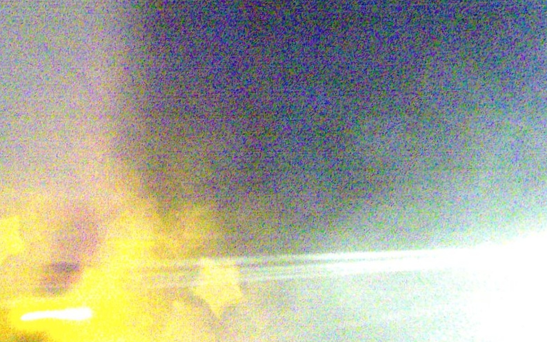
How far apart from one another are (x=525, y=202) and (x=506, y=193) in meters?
1.34

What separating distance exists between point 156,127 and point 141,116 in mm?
1351

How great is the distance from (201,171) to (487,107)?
63309 mm

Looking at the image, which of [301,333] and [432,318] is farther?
[432,318]

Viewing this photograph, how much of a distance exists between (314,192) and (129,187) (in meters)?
10.7

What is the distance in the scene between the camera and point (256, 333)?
367 inches

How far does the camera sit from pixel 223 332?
9152 millimetres

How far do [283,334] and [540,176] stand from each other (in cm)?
4978

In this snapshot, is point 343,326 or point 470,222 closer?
point 343,326

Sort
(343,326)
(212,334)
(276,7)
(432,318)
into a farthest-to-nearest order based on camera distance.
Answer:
1. (432,318)
2. (343,326)
3. (212,334)
4. (276,7)

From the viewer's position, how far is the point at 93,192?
53.7 feet

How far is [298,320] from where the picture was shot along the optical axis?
34.6ft

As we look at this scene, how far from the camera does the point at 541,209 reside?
55.2 m

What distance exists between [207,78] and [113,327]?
597cm

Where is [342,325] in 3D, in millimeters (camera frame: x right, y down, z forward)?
(994, 2211, 10523)

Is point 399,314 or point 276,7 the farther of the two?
point 399,314

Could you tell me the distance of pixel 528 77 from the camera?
68.7 metres

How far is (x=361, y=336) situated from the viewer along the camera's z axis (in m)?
9.38

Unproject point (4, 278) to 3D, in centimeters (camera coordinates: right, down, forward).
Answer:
(-138, 53, 332)

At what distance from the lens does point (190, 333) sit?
356 inches

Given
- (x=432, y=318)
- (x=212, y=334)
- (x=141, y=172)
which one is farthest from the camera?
(x=141, y=172)

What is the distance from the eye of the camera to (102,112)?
3801cm

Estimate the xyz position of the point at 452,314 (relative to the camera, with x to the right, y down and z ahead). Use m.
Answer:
(2.91, 2.33, 12.23)
